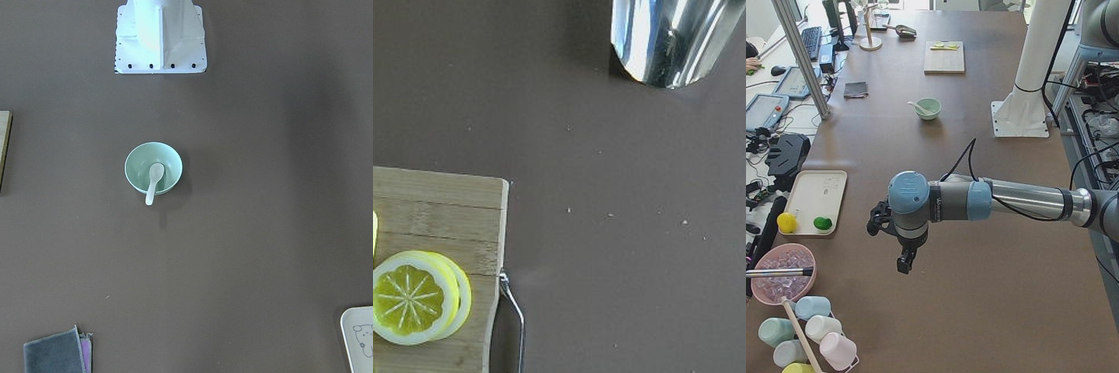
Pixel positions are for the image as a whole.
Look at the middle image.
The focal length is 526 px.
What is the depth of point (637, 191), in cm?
36.5
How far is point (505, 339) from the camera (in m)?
0.366
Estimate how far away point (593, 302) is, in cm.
36.9
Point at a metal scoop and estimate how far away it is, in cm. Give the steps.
Location: (674, 25)
Opposite edges: (611, 37), (729, 37)
Span in the image = 729 - 611 = 118 px
Physical span: about 7.7 cm
Distance = focal length * physical span / span in the image = 526 * 7.7 / 118 = 34.3 cm
